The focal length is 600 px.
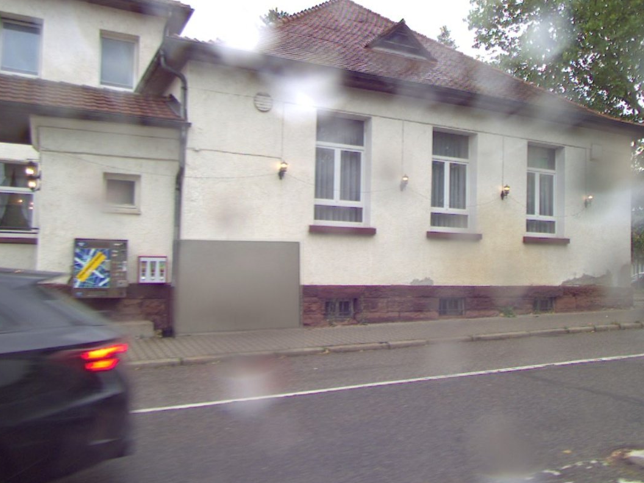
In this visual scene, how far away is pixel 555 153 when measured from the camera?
16195mm

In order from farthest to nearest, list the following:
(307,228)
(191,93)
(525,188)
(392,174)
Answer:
(525,188) → (392,174) → (307,228) → (191,93)

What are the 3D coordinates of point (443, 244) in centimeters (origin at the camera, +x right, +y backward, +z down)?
(293, -1429, 7)

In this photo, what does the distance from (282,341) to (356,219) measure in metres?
4.00

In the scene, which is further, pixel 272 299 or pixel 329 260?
pixel 329 260

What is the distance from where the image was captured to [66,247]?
1118 centimetres

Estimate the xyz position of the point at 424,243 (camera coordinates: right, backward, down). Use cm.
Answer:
(242, -1408, 4)

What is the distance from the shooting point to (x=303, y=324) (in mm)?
12576

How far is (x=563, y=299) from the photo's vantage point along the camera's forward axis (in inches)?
629

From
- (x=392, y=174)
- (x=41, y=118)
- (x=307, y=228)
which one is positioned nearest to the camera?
(x=41, y=118)

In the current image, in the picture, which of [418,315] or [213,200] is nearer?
[213,200]

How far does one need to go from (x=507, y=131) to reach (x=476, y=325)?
5.45 meters

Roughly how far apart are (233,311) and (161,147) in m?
3.40

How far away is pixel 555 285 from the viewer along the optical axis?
1581cm

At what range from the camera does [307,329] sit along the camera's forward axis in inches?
467

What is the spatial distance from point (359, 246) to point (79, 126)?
240 inches

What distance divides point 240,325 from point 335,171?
404 cm

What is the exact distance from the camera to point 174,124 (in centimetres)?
1164

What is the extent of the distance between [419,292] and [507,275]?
272 cm

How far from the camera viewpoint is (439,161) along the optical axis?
1485 centimetres

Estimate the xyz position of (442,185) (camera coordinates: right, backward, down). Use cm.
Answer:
(298, -1468, -132)

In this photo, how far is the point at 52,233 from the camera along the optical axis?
1109cm
